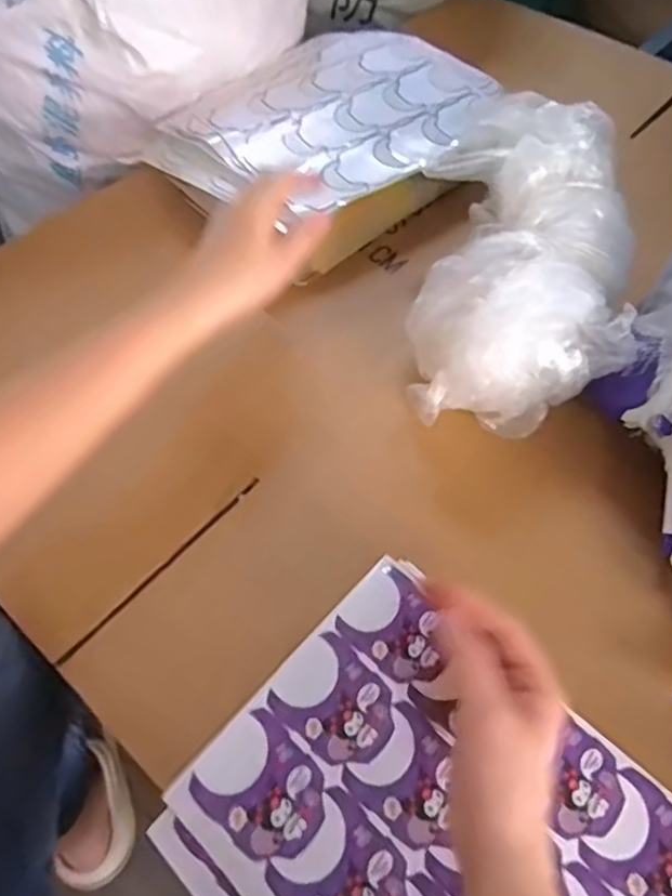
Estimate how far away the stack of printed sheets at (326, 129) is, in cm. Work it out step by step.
Endpoints: (144, 159), (499, 86)
True size: about 36.1 cm
Size in the image = sqrt((499 - 144)^2 + (159 - 86)^2) = 362 px
Focal length: about 650 px
Depth = focal length * true size / size in the image = 650 * 36.1 / 362 = 64.8 cm
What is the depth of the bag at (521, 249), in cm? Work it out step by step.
Endpoints: (514, 93), (521, 437)
True size: about 26.8 cm
Size in the image = sqrt((521 - 514)^2 + (437 - 93)^2) = 344 px
Depth = focal length * true size / size in the image = 650 * 26.8 / 344 = 50.6 cm
